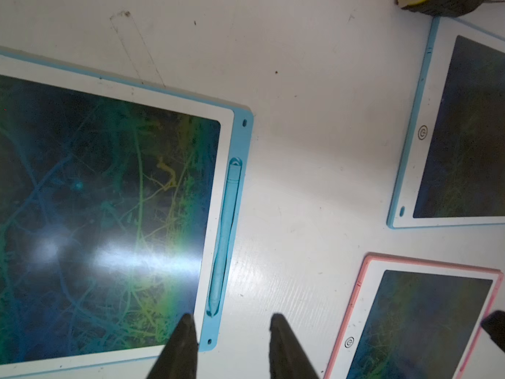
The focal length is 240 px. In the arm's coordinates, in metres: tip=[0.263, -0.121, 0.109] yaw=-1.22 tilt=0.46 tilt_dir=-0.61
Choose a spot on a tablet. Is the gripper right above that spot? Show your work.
Tablet: pixel (494, 96)
Going straight down, the gripper lands at: (184, 233)
Gap right in the image ≈ 0.356 m
Gap up in the image ≈ 0.105 m
Image right, in the arm's axes = (cos(yaw), sin(yaw)) = (cos(-1.22), sin(-1.22)) = (0.344, -0.939)
Image up, in the arm's axes = (-sin(yaw), cos(yaw)) = (0.939, 0.344)
Move = gap right * image right + gap up * image up = 0.356 * (0.344, -0.939) + 0.105 * (0.939, 0.344) = (0.221, -0.298) m
New position = tip + move = (0.263, -0.121) + (0.221, -0.298) = (0.484, -0.419) m
Distance to move = sqrt(0.221^2 + (-0.298)^2) = 0.371 m
Lined up (within 0.02 m)? 0.371 >= 0.02, so no
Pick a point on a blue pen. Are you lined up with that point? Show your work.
Blue pen: pixel (236, 164)
Going straight down, the gripper lands at: (184, 233)
Gap right in the image ≈ 0.042 m
Gap up in the image ≈ 0.046 m
Image right, in the arm's axes = (cos(yaw), sin(yaw)) = (cos(-1.22), sin(-1.22)) = (0.344, -0.939)
Image up, in the arm's axes = (-sin(yaw), cos(yaw)) = (0.939, 0.344)
Move = gap right * image right + gap up * image up = 0.042 * (0.344, -0.939) + 0.046 * (0.939, 0.344) = (0.058, -0.024) m
New position = tip + move = (0.263, -0.121) + (0.058, -0.024) = (0.321, -0.145) m
Distance to move = sqrt(0.058^2 + (-0.024)^2) = 0.063 m
Lined up (within 0.02 m)? 0.063 >= 0.02, so no
